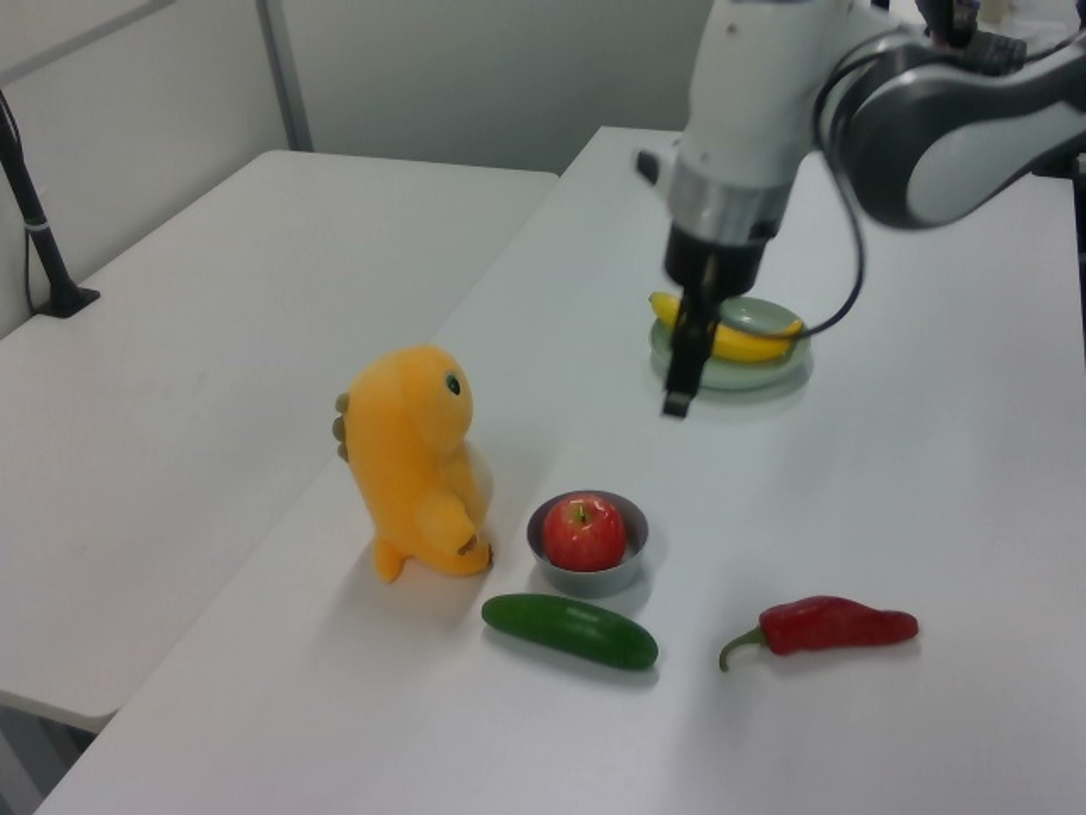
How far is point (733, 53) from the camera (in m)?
0.665
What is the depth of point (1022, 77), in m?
0.636
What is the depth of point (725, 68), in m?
0.673
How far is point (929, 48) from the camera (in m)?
0.673
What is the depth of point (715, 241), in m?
0.791
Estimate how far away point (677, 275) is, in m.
0.795
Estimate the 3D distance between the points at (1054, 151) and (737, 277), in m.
0.226
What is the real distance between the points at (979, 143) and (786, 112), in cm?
12.3
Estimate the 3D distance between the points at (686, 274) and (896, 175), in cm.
18.9
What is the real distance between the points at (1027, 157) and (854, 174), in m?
0.106
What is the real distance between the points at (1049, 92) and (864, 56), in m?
0.116
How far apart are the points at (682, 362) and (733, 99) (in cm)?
20.4
